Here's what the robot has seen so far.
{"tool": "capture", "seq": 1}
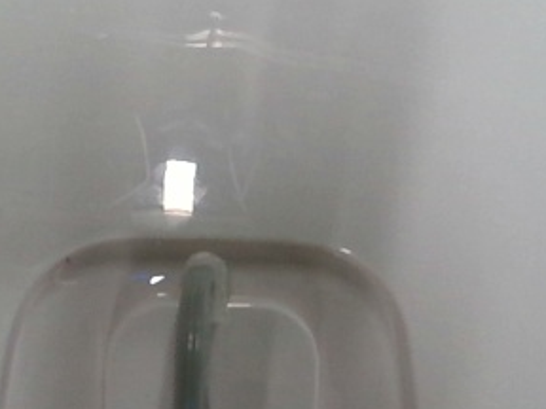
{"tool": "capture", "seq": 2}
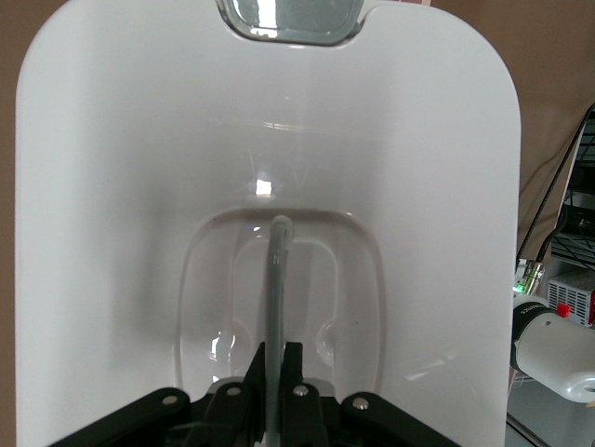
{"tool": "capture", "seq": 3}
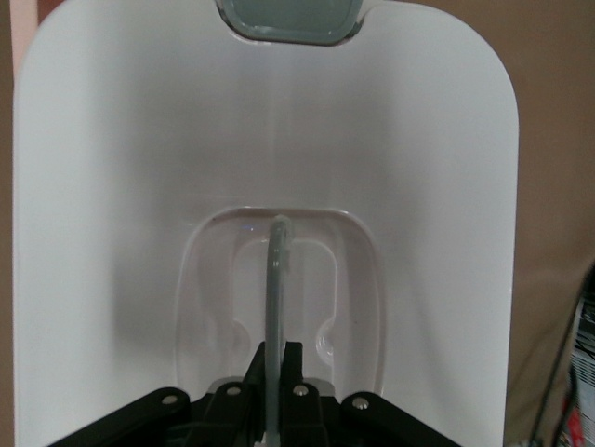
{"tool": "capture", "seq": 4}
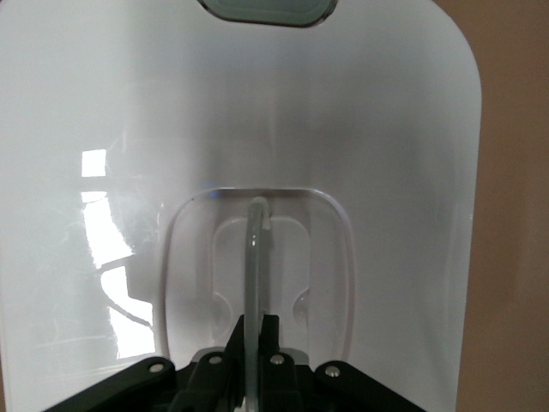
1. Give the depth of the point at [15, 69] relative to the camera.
132 millimetres
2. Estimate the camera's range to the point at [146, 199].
157 millimetres
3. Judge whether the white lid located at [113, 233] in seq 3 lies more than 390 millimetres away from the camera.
no
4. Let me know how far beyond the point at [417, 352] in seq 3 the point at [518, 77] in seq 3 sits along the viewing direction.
298 millimetres
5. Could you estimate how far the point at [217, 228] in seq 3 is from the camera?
189 millimetres
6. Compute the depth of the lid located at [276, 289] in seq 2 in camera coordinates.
143 millimetres
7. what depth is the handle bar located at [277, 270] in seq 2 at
144 millimetres
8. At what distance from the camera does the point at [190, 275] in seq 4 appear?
163 millimetres
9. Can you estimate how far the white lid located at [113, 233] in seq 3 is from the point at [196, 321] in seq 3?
62 millimetres
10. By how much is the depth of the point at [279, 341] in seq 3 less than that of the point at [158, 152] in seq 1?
47 millimetres
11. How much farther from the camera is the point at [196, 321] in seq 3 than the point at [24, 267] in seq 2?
39 millimetres
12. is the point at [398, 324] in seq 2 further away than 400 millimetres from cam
no
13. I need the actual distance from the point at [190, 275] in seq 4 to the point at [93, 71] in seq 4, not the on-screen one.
100 millimetres
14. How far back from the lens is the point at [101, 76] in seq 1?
184 millimetres
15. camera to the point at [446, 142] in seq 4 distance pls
187 millimetres
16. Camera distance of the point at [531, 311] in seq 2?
587 millimetres
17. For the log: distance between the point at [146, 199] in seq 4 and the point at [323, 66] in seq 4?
105 millimetres
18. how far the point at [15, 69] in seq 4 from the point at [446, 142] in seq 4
208 millimetres
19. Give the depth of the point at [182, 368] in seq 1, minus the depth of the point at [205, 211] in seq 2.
-25 millimetres
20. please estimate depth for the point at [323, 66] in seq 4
156 millimetres
